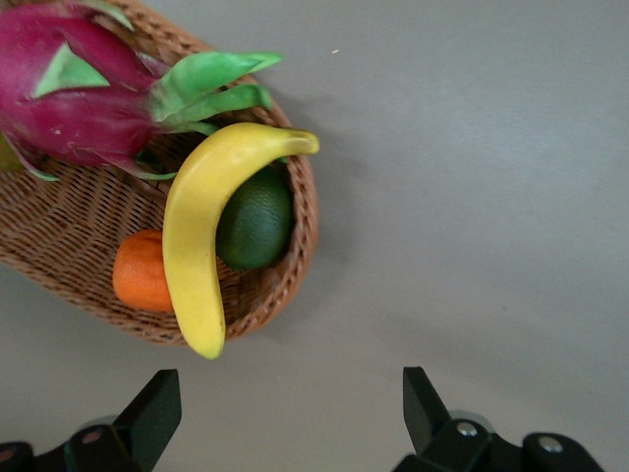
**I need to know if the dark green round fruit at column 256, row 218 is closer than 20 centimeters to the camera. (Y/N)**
N

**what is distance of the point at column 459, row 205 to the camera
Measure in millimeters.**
346 millimeters

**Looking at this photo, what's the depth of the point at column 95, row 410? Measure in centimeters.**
44.6 centimeters

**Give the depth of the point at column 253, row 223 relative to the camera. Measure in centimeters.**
28.5 centimeters

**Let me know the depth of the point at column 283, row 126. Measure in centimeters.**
27.2 centimeters

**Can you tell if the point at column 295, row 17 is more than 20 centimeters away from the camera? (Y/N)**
Y

